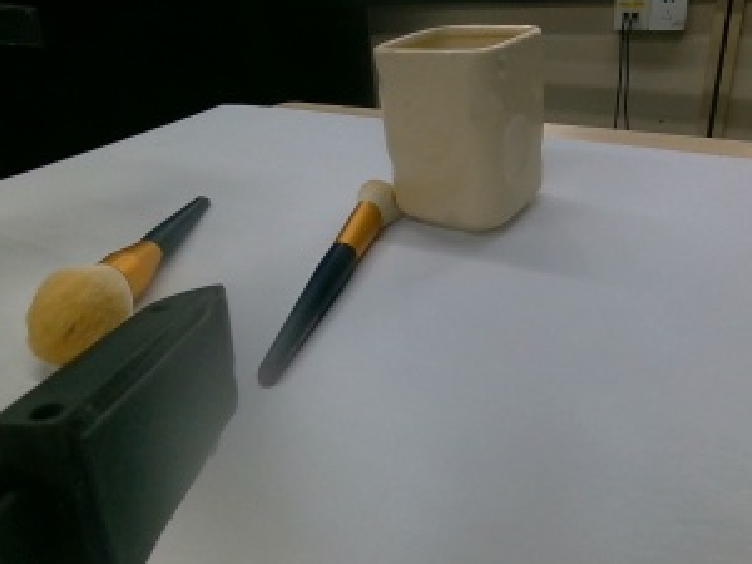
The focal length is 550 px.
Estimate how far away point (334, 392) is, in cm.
22.9
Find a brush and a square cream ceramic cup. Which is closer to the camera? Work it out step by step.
Brush: at (377, 211), depth ≈ 34.1 cm
Square cream ceramic cup: at (462, 73), depth ≈ 28.1 cm
Depths: 28.1 < 34.1
Closer to the camera: square cream ceramic cup
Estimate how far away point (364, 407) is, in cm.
22.0
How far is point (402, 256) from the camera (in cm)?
32.2
